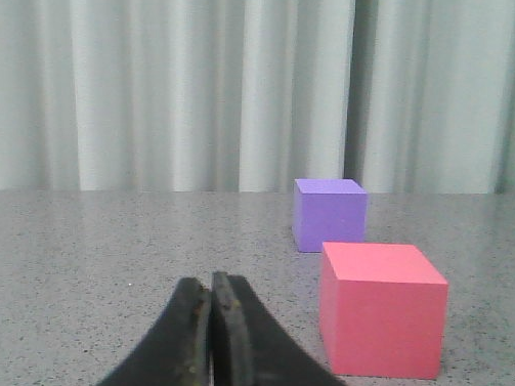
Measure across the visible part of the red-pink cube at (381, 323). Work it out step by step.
Physical span ≈ 8.2 cm
Opposite edges: (378, 375), (386, 244)
Span in pixels = sqrt((386 - 378)^2 + (375 - 244)^2) = 131 px
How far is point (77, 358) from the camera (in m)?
0.312
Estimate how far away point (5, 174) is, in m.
0.737
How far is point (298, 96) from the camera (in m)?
0.714
